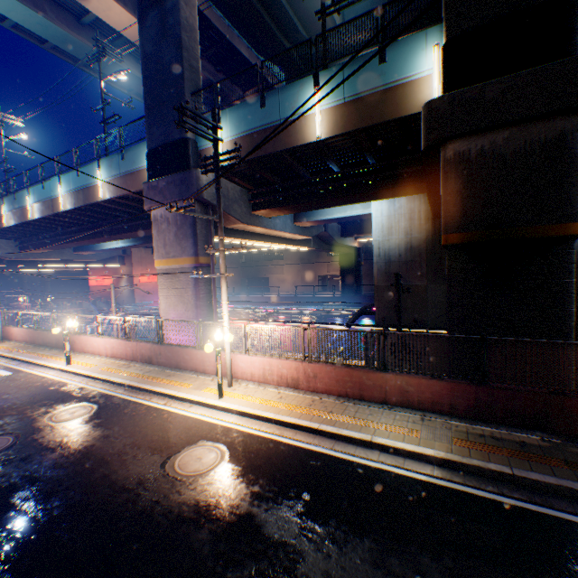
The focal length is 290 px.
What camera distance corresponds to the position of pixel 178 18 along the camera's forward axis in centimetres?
1375

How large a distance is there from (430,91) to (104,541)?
1410cm

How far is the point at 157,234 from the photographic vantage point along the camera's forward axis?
15.3m

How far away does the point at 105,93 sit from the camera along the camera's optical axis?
19.1 meters

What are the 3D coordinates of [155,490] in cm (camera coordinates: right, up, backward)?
(-274, -414, -593)

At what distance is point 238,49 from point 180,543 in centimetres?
3402

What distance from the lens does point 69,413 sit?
9625 mm

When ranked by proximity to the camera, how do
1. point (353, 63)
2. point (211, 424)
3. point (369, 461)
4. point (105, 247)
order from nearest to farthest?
point (369, 461)
point (211, 424)
point (353, 63)
point (105, 247)

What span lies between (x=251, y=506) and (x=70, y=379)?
11.7m

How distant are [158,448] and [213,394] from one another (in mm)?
2830

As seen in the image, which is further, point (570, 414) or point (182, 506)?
point (570, 414)

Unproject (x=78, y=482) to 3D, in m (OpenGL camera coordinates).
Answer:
(-4.58, -4.21, -6.28)

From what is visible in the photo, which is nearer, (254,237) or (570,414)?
(570,414)

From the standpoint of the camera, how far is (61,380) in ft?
42.2

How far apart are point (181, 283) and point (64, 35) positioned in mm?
23648

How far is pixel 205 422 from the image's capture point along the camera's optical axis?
8.62 meters

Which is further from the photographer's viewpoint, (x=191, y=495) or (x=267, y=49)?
(x=267, y=49)

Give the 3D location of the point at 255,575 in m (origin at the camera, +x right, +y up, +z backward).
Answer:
(-0.49, -4.14, -4.18)

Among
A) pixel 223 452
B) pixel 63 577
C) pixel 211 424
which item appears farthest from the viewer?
pixel 211 424

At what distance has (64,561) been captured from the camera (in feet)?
14.8

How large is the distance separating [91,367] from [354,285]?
25.7m

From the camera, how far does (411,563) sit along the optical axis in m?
4.25

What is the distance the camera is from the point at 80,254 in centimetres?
3806
